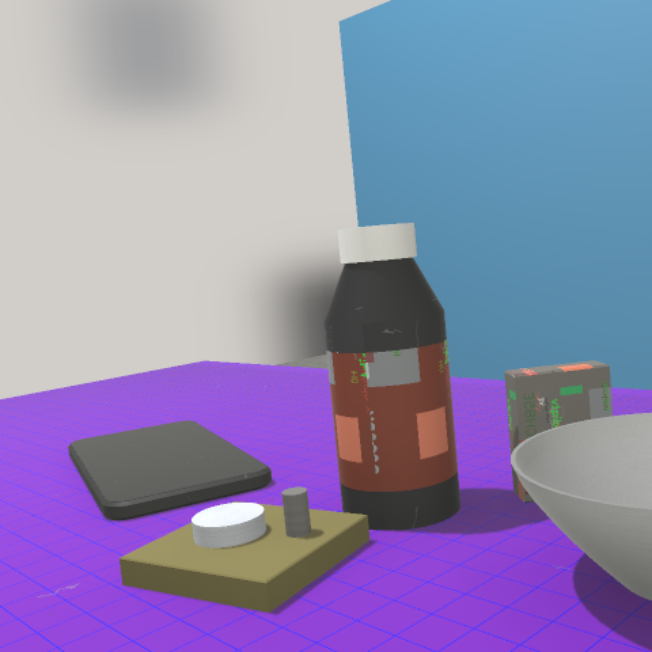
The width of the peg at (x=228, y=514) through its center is 2.5 centimeters.
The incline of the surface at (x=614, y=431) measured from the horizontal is 64 deg.
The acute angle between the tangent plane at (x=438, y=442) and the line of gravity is 0 deg.
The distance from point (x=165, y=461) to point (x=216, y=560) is 15.5 centimeters.
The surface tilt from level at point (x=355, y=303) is 64 deg.
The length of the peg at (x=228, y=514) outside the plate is 0.7 centimeters.
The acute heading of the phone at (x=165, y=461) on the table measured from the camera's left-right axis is 66 deg.
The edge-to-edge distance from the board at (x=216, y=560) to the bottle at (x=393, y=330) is 0.9 centimeters.
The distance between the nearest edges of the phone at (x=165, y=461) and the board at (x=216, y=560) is 3.8 centimeters.
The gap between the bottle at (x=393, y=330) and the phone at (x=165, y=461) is 5.4 centimeters.
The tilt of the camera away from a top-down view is 85 deg.
